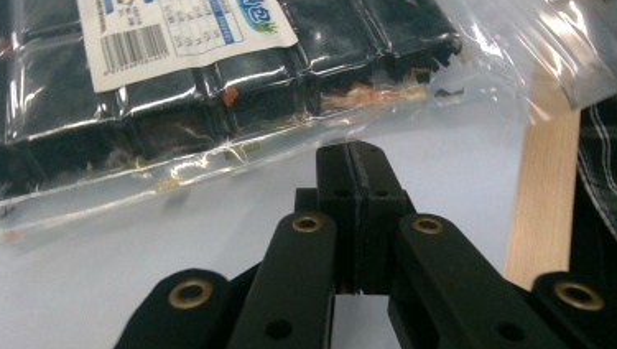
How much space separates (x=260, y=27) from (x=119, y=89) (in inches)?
2.30

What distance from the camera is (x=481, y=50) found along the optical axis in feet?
0.55

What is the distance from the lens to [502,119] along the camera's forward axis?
6.00 inches

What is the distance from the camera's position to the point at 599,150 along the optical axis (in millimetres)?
231

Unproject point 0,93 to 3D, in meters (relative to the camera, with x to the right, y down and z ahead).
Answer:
(-0.108, -0.029, 0.128)

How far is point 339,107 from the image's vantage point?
0.14m

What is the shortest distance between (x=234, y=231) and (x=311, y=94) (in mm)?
59

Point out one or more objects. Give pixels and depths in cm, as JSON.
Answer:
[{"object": "white worktop", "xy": [97, 270], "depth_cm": 11.1}]

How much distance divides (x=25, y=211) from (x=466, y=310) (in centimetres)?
13.5

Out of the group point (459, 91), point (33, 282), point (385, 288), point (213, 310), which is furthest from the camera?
point (459, 91)

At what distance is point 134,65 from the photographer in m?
0.14

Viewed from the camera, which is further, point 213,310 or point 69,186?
point 69,186

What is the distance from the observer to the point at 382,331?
107mm

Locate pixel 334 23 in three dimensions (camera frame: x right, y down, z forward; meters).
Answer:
(0.011, -0.060, 0.142)

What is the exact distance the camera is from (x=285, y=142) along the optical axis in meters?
0.13

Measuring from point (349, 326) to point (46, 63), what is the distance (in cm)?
14.3

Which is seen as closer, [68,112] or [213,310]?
[213,310]

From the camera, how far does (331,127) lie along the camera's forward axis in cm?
13.8
